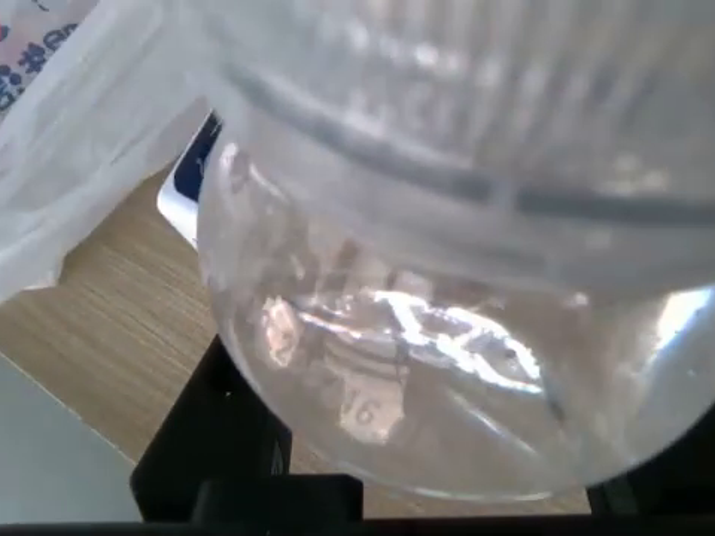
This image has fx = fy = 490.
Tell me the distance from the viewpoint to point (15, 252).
0.294 m

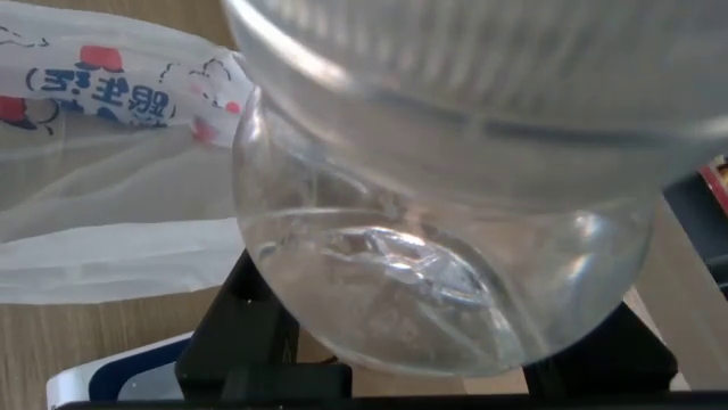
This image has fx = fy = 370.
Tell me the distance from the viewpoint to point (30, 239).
0.207 m

